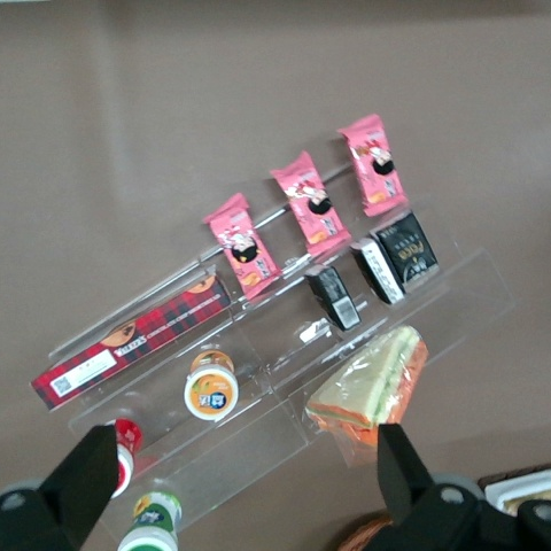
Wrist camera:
Operator: Could you tell me the width of the sandwich, in cm?
Robot: ~7.7 cm.
Operator: Please report the distance between the lens and the sandwich. Use cm.
Robot: ~40.3 cm.
Operator: Quick question, how long is the sandwich, in cm?
Robot: ~13.9 cm.
